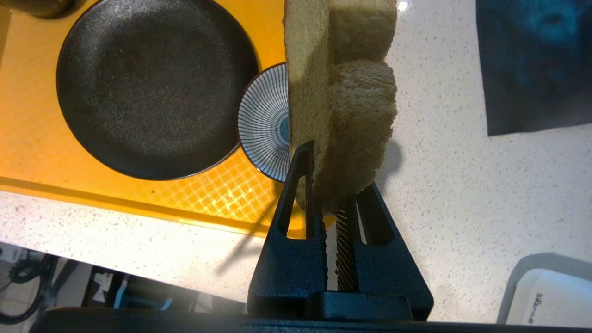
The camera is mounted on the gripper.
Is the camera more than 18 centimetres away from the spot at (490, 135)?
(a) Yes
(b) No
(a)
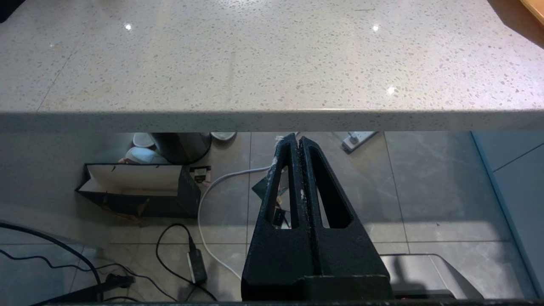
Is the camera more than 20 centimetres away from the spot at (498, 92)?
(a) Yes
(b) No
(a)
